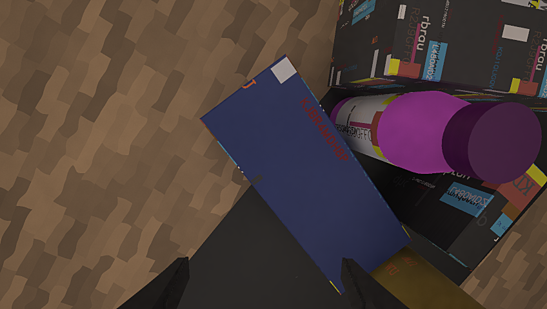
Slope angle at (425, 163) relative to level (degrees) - 73 deg
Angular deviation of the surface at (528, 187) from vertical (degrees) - 90 deg
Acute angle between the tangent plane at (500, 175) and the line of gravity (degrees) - 90 deg
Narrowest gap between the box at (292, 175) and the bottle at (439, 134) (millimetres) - 7 mm
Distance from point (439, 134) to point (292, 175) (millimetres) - 84 mm
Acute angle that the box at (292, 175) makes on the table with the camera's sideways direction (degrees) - 54 deg
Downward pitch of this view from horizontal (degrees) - 78 deg
